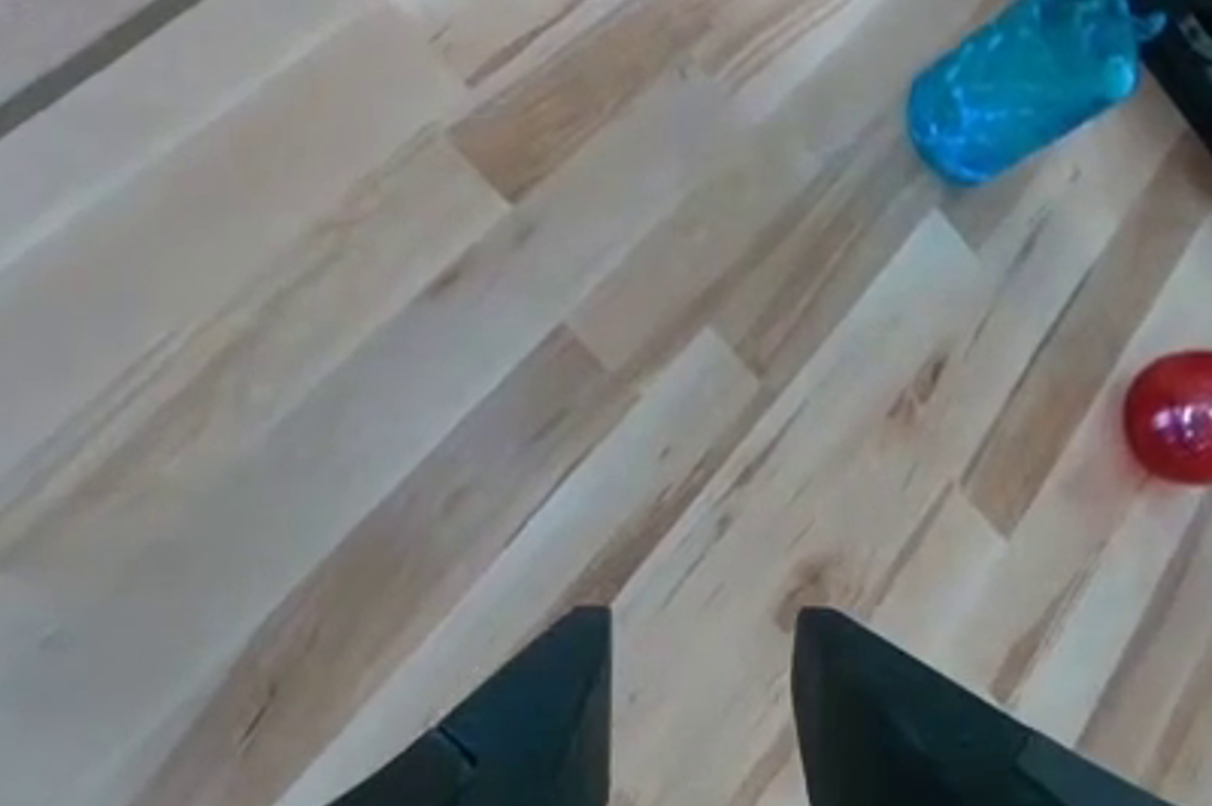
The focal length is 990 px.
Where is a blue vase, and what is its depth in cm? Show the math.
Position in the image: (1040, 68)
Edges: (991, 19), (1073, 128)
Span in the image = √((1073 − 991)² + (128 − 19)²) = 136 px
Real span ≈ 6.3 cm
Distance from the camera = focal length × real span / span in the image = 990 × 6.3 / 136 = 45.9 cm
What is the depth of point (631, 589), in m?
0.379
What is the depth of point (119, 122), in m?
0.327
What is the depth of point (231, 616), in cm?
31.8
